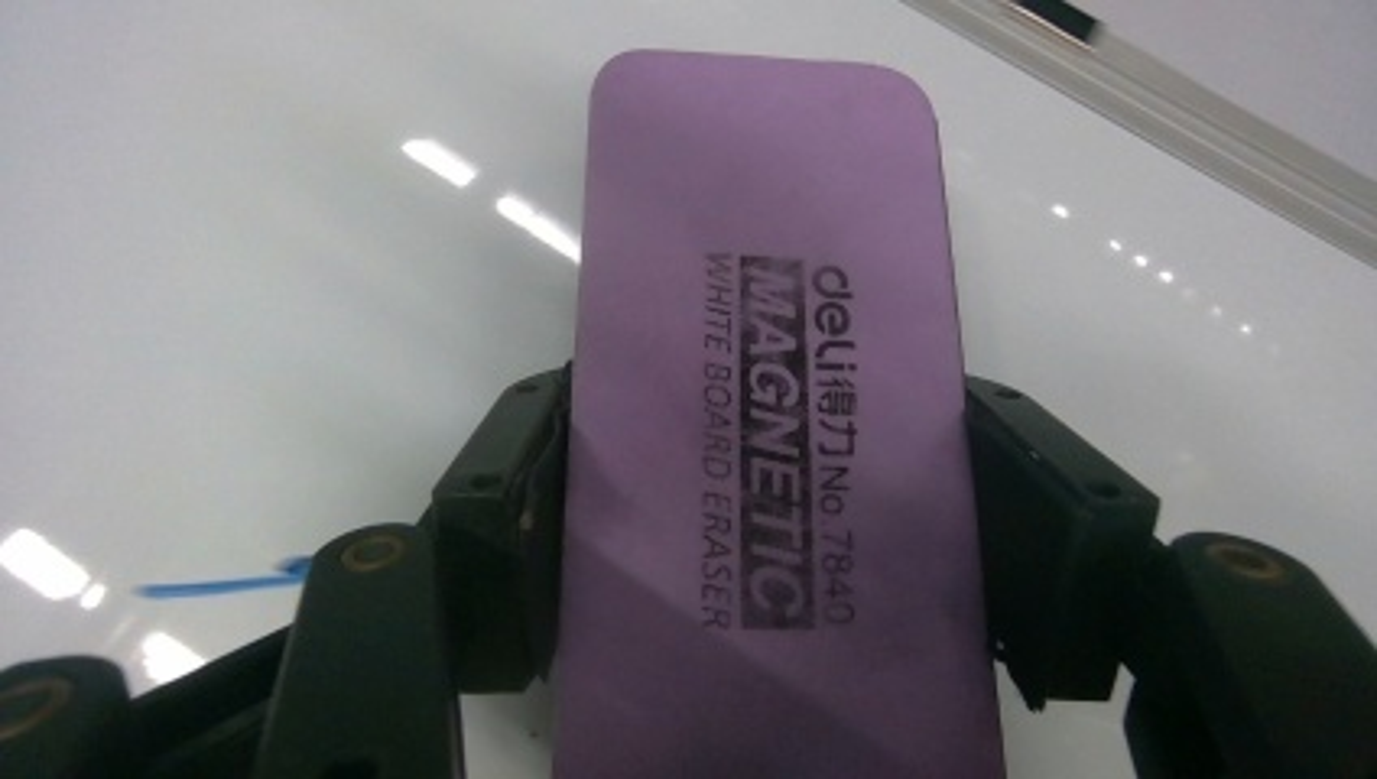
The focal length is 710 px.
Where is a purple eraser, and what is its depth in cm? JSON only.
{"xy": [771, 621], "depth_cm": 7.4}
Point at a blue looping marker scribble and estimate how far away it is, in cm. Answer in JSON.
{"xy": [193, 592], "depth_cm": 10.3}
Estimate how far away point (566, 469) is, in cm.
7.8
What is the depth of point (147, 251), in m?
0.12
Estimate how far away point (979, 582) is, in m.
0.08
